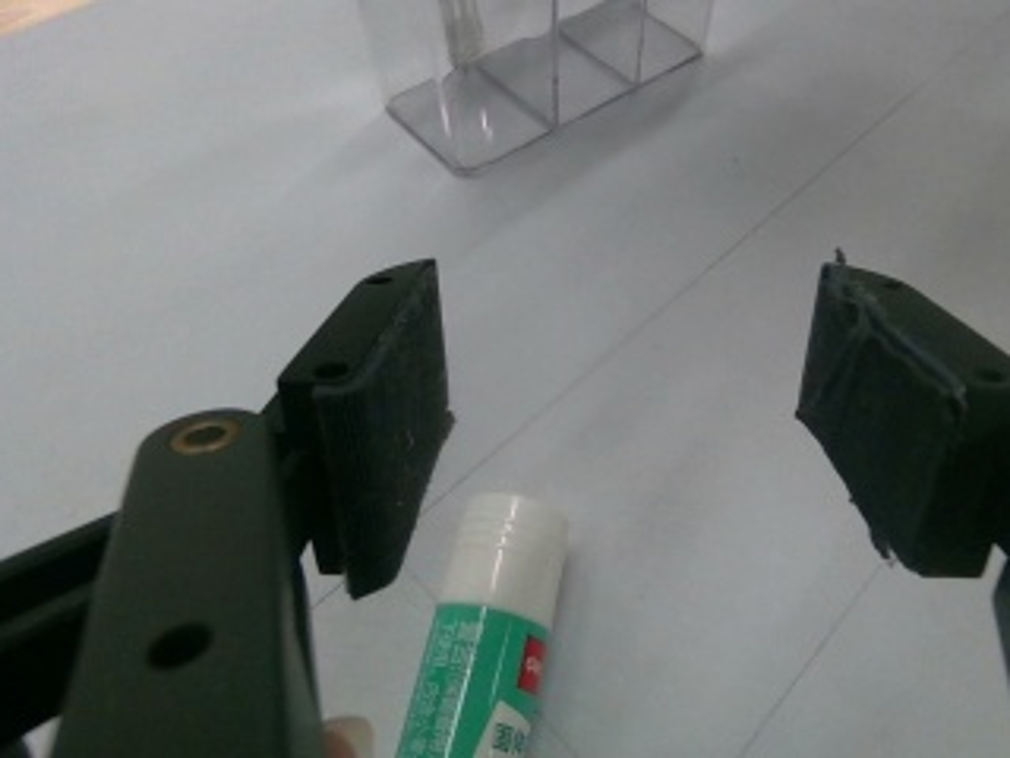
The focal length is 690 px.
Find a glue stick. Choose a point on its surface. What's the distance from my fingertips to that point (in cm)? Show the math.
Where the fingertips would meet: at (610, 349), depth ≈ 10.8 cm
Glue stick: at (487, 633), depth ≈ 13.7 cm
Forward = object depth - fingertip depth = 13.7 - 10.8 = 2.9 cm
Right of the fingertips ≈ -2.3 cm
Down from the fingertips ≈ 5.6 cm
Distance = √(forward² + right² + down²) = √(2.9² + (-2.3)² + 5.6²) = 6.7 cm
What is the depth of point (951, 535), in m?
0.08
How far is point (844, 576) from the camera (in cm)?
16.8
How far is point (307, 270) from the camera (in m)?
0.22
